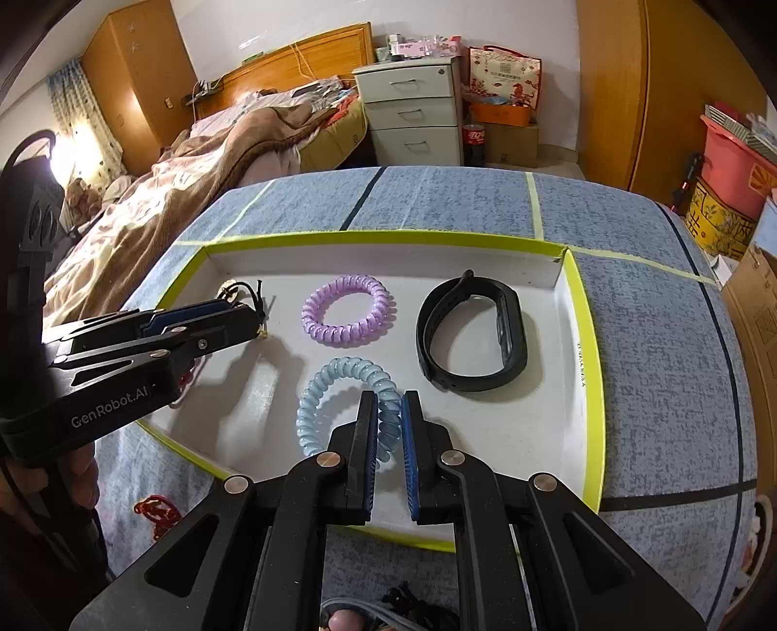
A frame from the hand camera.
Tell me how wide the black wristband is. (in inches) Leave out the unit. 2.0
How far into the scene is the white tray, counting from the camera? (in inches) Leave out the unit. 5.8
